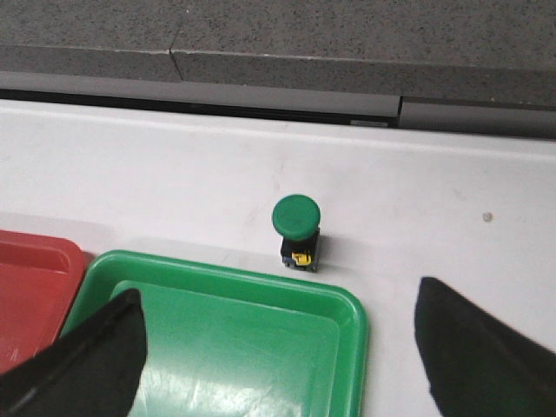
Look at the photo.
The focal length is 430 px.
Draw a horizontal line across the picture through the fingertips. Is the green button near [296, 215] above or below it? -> In the picture, the green button near [296, 215] is above the fingertips.
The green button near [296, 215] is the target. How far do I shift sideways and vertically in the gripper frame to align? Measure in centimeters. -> Shift 1.2 centimeters to the right and 5.7 centimeters down.
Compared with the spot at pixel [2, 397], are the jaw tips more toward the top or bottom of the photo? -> The jaw tips are nearer the top of the photo than the spot at pixel [2, 397].
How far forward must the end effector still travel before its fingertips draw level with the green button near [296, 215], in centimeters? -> It's 20.8 centimeters.
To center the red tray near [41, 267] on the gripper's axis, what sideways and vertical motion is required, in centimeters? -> The in-plane displacement from the gripper axis to the red tray near [41, 267] amounts to 23.1 centimeters to the left and 13.8 centimeters down.
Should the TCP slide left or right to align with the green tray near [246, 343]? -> Left, no doubt.
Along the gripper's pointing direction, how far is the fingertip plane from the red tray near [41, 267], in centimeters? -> Roughly 26.8 centimeters ahead of the tips.
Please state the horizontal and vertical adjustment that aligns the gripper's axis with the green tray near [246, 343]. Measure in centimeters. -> The sideways and vertical offset from the gripper's axis to the green tray near [246, 343] is 2.9 centimeters to the left and 17.0 centimeters down.
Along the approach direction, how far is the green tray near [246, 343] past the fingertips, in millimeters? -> Estimated 198 millimeters.
